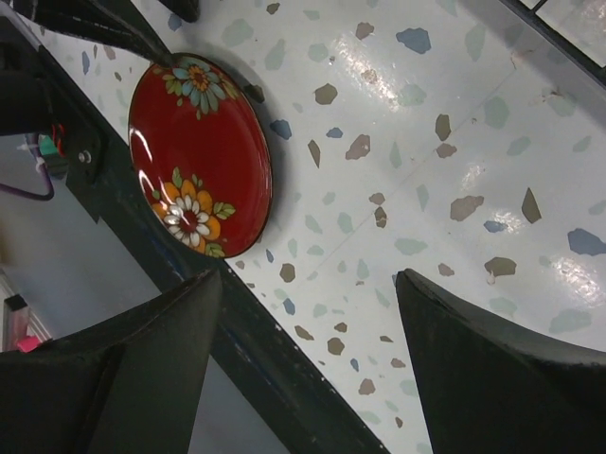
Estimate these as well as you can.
The actual distance between point x=224, y=262 and point x=263, y=354 is close to 3.7 in.
Seen from the camera, point x=435, y=51 lies at a depth of 7.5 in.
Of the two, point x=516, y=423 and point x=224, y=262, the farther is point x=224, y=262.
The distance from the camera to point x=404, y=348 is 10.4 in.
